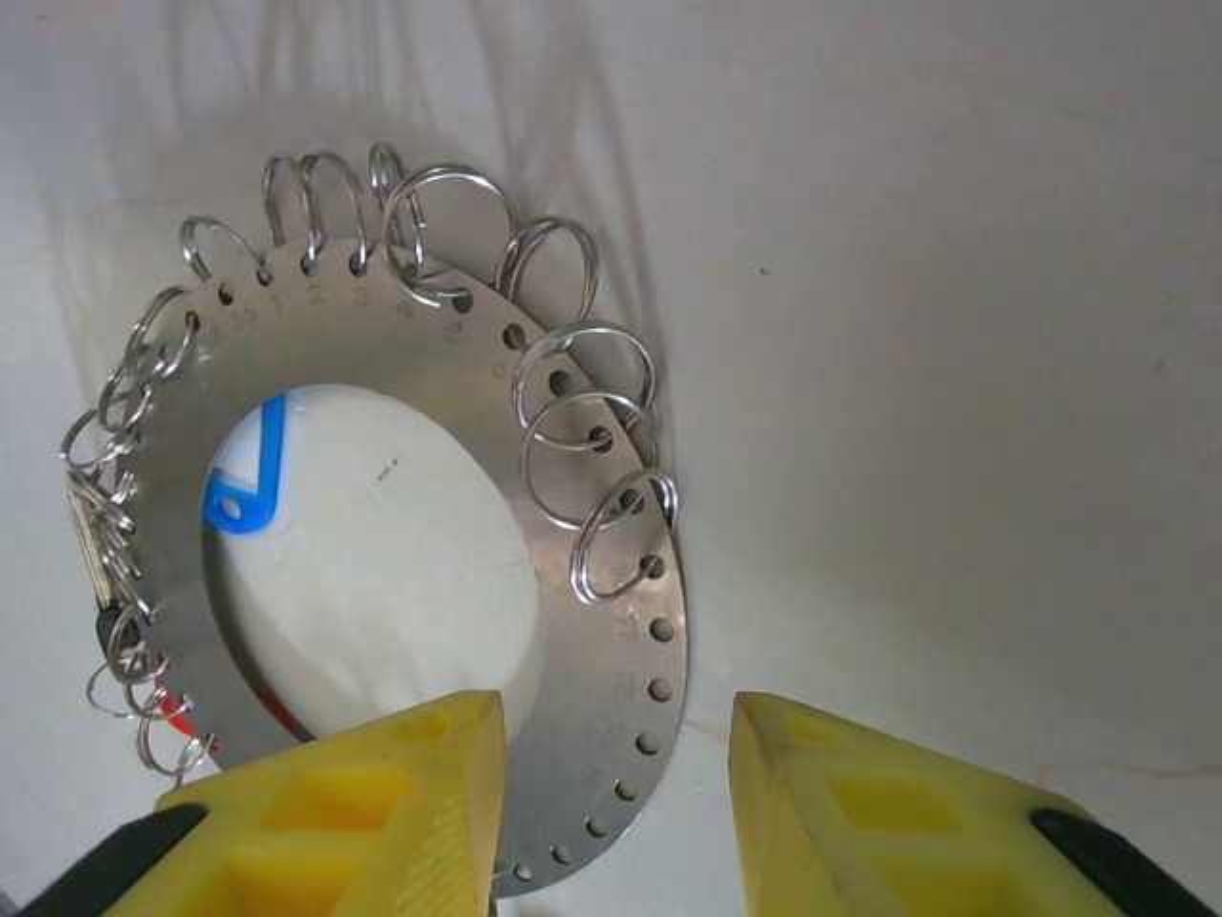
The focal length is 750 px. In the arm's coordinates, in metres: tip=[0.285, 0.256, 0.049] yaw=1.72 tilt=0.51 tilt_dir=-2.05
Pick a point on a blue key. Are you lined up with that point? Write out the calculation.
Blue key: at (273, 446)
Going straight down, the gripper lands at: (704, 626)
Gap right in the image ≈ -0.095 m
Gap up in the image ≈ 0.024 m
Image right, in the arm's axes = (cos(yaw), sin(yaw)) = (cos(1.72), sin(1.72)) = (-0.149, 0.989)
Image up, in the arm's axes = (-sin(yaw), cos(yaw)) = (-0.989, -0.149)
Move = gap right × image right + gap up × image up = -0.095 × (-0.149, 0.989) + 0.024 × (-0.989, -0.149) = (-0.010, -0.098) m
Goal = tip + move = (0.285, 0.256) + (-0.010, -0.098) = (0.275, 0.158) m
Distance to move = √((-0.010)² + (-0.098)²) = 0.099 m
Lined up (within 0.02 m)? 0.099 ≥ 0.02, so no
